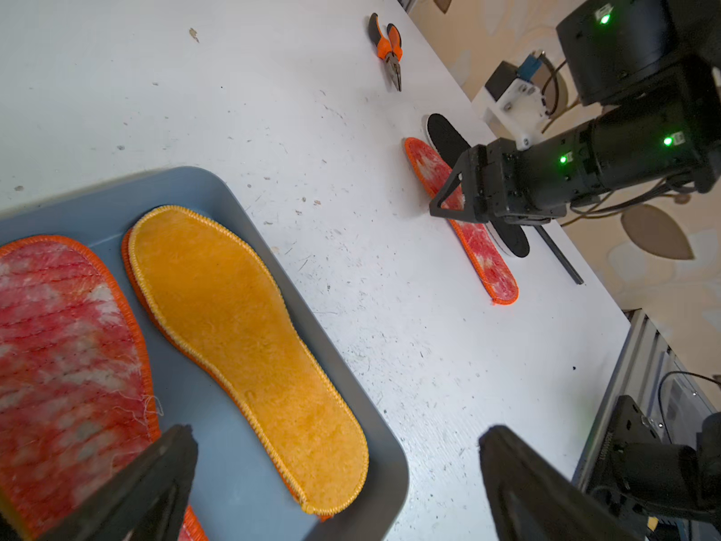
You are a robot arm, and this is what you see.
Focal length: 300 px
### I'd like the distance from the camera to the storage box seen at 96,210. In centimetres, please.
Roughly 18.5 cm.

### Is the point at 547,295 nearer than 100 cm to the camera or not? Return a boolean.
true

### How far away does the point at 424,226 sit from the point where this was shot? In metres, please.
It's about 0.372 m away.

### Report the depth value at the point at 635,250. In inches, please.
Roughly 21.4 in from the viewpoint.

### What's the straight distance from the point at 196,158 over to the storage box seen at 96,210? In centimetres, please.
roughly 9.9 cm

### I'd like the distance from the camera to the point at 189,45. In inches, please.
Roughly 12.0 in from the viewpoint.

